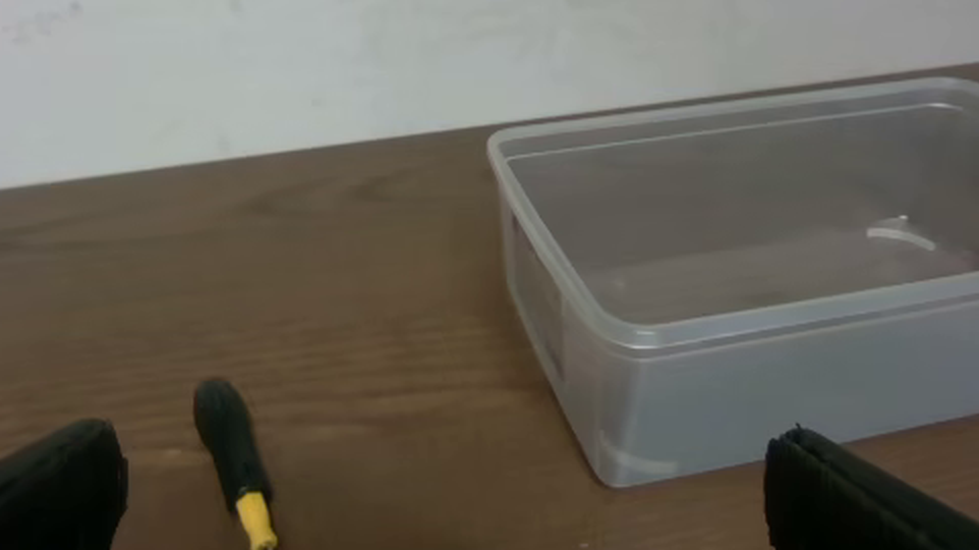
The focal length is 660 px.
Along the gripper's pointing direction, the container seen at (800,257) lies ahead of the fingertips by 29.8 cm.
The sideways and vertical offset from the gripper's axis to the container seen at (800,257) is 22.6 cm right and 12.9 cm down.
